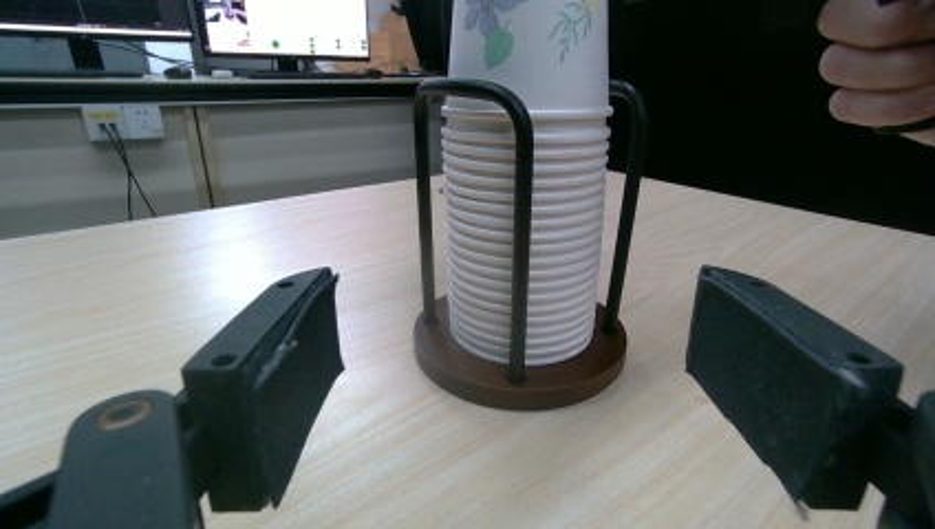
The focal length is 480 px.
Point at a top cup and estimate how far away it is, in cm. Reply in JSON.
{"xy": [528, 42], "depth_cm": 16.8}
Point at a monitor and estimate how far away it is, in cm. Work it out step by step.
Position in the image: (289, 31)
Edge pixels: (199, 35), (367, 35)
Apparent span = 367 - 199 = 168 px
Actual span ~ 56.3 cm
Distance = focal length * actual span / apparent span = 480 * 56.3 / 168 = 160.9 cm
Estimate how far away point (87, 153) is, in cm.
120.7
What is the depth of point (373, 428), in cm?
19.2
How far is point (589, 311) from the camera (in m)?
0.220
